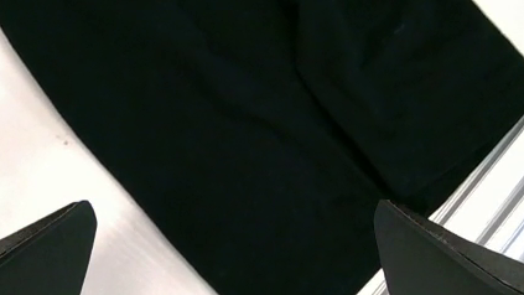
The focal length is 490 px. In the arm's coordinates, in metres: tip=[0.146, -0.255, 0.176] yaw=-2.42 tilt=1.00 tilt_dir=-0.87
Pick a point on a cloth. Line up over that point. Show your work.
Cloth: pixel (239, 31)
Spot straight below the gripper: (226, 213)
Offset right in the picture ≈ 0.009 m
Offset up in the picture ≈ 0.119 m
Picture right, in the arm's axes = (cos(yaw), sin(yaw)) = (cos(-2.42), sin(-2.42)) = (-0.751, -0.661)
Picture up, in the arm's axes = (-sin(yaw), cos(yaw)) = (0.661, -0.751)
Move = offset right · picture right + offset up · picture up = 0.009 · (-0.751, -0.661) + 0.119 · (0.661, -0.751) = (0.072, -0.095) m
Target = tip + move = (0.146, -0.255) + (0.072, -0.095) = (0.218, -0.350) m
Length of the move = √(0.072² + (-0.095)²) = 0.119 m
Lined up before the move (within 0.02 m)? 0.119 ≥ 0.02, so no
